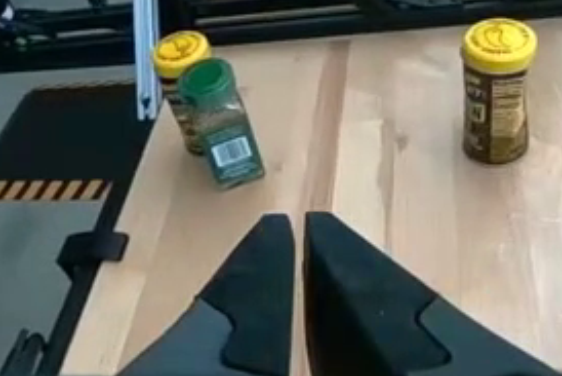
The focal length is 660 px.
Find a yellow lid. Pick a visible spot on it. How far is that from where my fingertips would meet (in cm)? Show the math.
Where the fingertips would meet: at (294, 237), depth ≈ 10.9 cm
Yellow lid: at (499, 38), depth ≈ 45.4 cm
Ahead = object depth - fingertip depth = 45.4 - 10.9 = 34.5 cm
Right of the fingertips ≈ 17.4 cm
Down from the fingertips ≈ -7.8 cm
Distance = √(ahead² + right² + down²) = √(34.5² + 17.4² + (-7.8)²) = 39.4 cm
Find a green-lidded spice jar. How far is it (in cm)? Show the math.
Position in the image: (208, 87)
Opposite edges: (196, 131), (246, 114)
Size in pixels = √((246 - 196)² + (131 - 114)²) = 53 px
True size ≈ 4.2 cm
Distance = focal length × true size / size in pixels = 660 × 4.2 / 53 = 52.3 cm
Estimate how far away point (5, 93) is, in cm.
227.5
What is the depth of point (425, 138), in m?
0.552
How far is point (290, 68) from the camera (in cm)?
66.1
